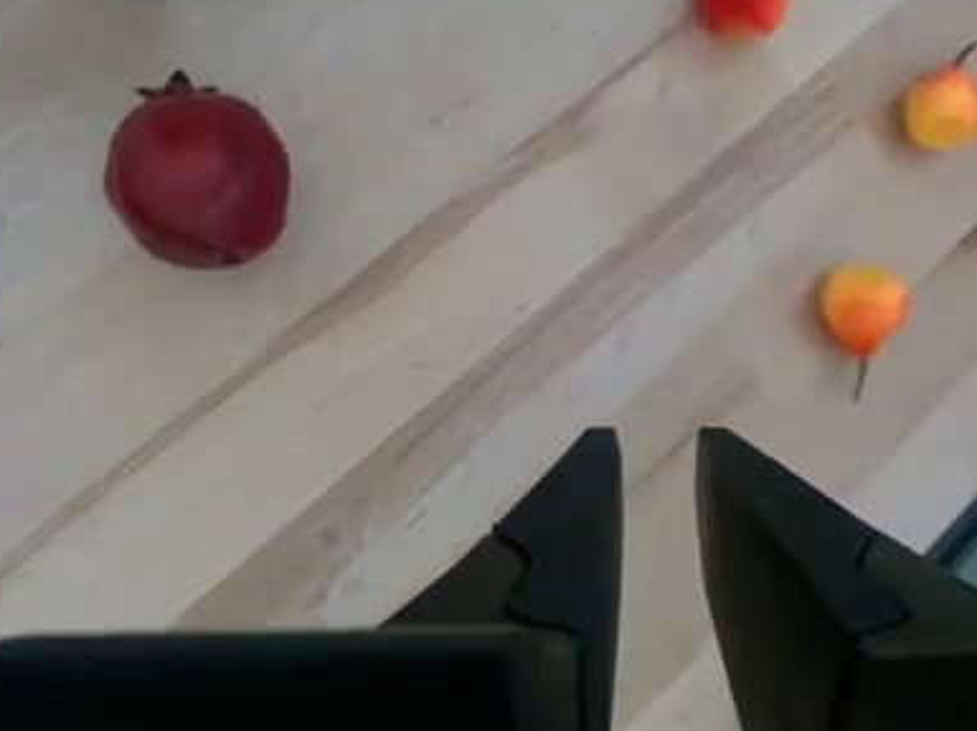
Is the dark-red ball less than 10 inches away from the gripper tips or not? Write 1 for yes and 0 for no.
1
